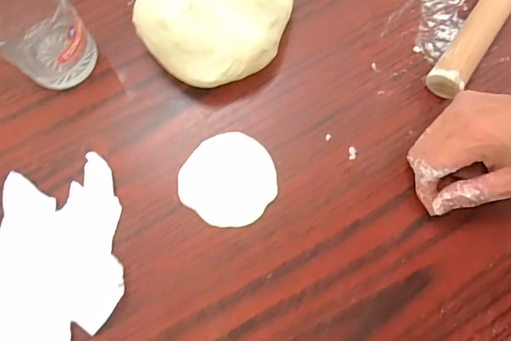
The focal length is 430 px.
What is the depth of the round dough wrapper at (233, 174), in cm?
34.1
